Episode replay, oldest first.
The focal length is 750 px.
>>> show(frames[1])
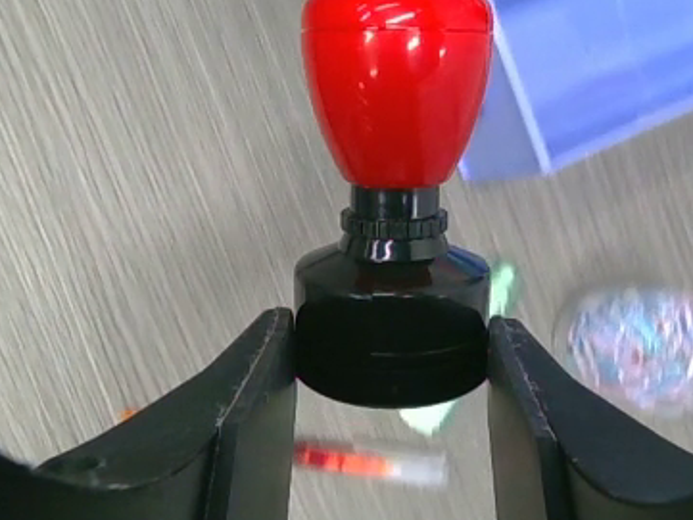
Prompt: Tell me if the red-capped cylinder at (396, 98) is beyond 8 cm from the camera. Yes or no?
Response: Yes.

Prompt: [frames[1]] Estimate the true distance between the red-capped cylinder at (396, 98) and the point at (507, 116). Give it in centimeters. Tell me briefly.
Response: Best guess: 16.7 cm.

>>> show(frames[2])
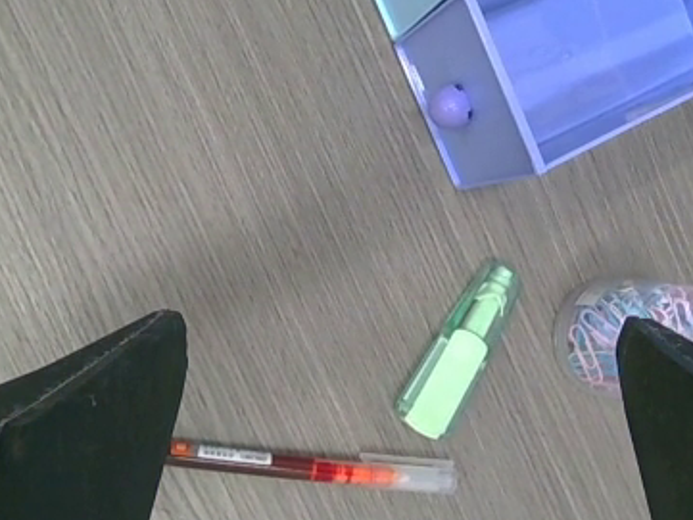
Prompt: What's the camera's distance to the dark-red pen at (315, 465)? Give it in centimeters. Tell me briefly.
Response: Approximately 32.0 cm.

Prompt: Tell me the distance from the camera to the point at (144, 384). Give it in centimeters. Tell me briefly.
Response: I'd say 13.2 cm.

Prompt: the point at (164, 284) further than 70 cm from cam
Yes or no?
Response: No.

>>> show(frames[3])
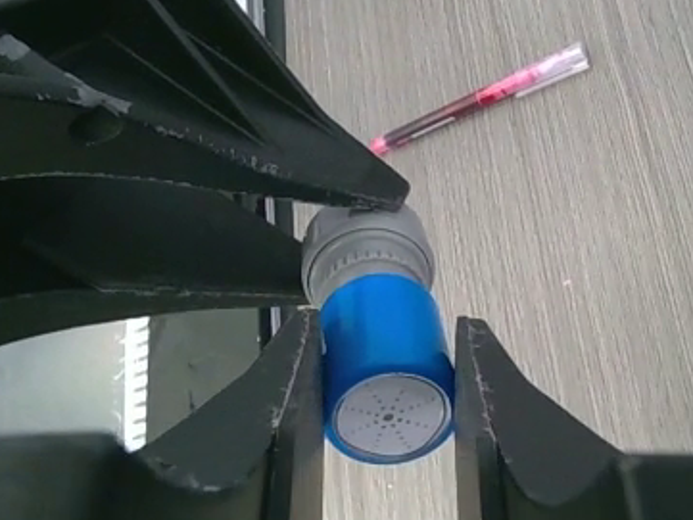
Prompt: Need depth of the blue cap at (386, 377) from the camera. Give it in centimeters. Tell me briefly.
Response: Looks like 13.8 cm.

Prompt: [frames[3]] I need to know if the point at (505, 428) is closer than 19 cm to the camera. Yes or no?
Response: Yes.

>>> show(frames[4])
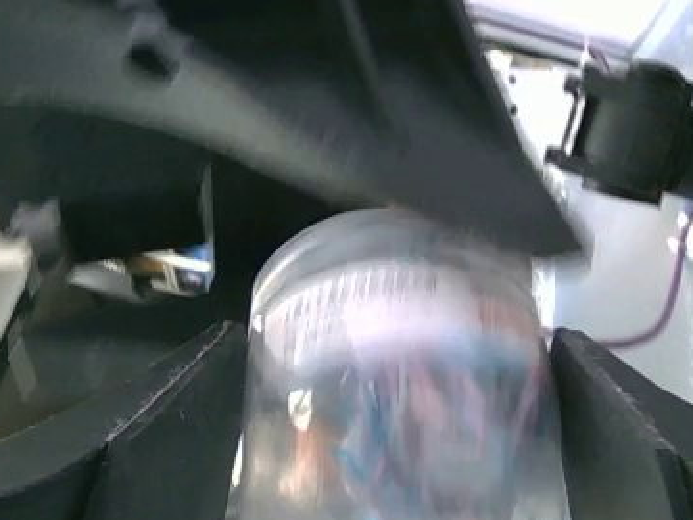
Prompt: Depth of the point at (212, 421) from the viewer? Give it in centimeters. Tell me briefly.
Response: 12.5 cm, roughly.

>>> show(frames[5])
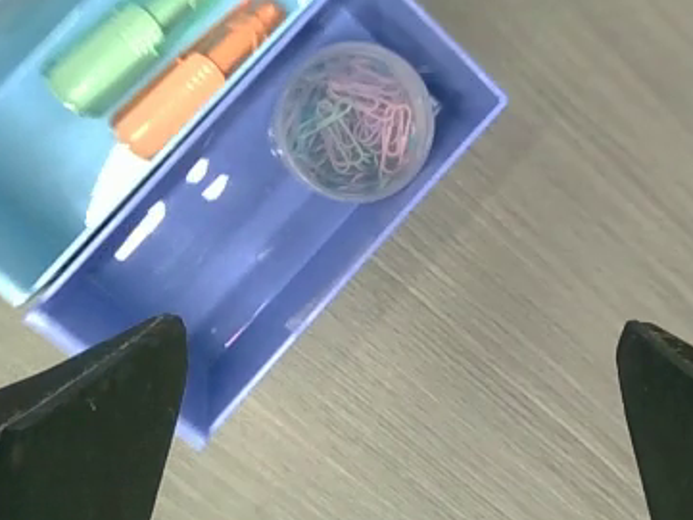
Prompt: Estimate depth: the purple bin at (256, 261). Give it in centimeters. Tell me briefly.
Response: Its depth is about 33.4 cm.

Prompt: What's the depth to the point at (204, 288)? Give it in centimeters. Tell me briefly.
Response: Close to 33.3 cm.

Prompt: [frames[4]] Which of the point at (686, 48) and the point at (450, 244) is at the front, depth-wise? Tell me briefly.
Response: The point at (450, 244), I think.

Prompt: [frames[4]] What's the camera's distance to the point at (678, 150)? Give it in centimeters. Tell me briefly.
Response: Around 46.3 cm.

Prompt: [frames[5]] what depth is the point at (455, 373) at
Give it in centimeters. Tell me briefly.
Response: Around 35.3 cm.

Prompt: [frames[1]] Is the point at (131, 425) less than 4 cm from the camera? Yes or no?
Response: No.

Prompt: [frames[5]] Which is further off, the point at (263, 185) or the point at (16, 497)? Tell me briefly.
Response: The point at (263, 185) is farther.

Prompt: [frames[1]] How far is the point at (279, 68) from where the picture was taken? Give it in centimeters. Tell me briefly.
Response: Maybe 32.8 cm.

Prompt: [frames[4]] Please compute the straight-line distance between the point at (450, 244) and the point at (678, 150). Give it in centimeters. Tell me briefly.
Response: About 38.9 cm.

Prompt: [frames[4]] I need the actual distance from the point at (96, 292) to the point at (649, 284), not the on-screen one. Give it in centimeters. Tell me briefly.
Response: That's roughly 55.6 cm.

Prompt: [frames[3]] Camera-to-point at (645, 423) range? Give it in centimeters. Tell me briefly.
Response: 33.2 cm from the camera.

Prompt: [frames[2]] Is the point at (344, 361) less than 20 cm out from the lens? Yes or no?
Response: No.

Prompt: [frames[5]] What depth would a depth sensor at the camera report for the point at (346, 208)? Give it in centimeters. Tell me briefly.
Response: 33.3 cm.

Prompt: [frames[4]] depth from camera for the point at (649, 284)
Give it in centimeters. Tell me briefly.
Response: The point at (649, 284) sits about 64.5 cm away.

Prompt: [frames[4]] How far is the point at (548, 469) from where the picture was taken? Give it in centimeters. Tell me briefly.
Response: Depth: 12.7 cm.

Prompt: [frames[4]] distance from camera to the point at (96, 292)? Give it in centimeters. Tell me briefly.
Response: The depth is 19.9 cm.

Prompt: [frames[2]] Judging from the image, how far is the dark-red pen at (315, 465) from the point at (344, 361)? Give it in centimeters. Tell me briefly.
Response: Best guess: 4.5 cm.

